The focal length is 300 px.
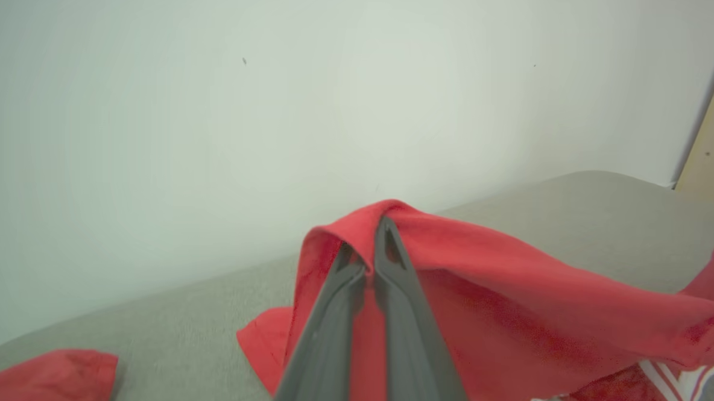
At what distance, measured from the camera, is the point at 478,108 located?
0.610m

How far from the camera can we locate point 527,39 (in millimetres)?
595

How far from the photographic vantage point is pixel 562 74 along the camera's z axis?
2.164 ft

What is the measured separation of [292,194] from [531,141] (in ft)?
1.881

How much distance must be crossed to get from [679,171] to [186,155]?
1.581 metres

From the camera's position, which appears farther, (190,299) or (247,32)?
(247,32)

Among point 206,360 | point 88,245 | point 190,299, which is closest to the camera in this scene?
point 206,360

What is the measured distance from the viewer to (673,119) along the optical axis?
35.17 inches

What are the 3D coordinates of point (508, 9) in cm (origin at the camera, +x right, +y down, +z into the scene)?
(28.7, -36.4, 55.7)

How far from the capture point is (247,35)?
1.409 feet

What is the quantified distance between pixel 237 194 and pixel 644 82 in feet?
3.567

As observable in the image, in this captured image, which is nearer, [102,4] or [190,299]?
[190,299]

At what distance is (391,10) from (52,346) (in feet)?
2.011

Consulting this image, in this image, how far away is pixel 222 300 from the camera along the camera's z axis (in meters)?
0.310

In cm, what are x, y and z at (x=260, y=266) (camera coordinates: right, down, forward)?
(-12.0, 8.3, 36.7)

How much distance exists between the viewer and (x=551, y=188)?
0.525 meters

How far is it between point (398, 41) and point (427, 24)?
0.062 metres

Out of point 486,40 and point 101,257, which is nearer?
point 101,257

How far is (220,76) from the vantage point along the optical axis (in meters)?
0.434

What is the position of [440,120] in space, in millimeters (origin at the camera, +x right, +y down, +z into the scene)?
(167, -159, 587)

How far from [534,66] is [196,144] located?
0.676 m

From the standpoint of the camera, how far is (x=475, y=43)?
1.828 ft

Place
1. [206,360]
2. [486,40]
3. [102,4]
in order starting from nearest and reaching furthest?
[206,360], [102,4], [486,40]
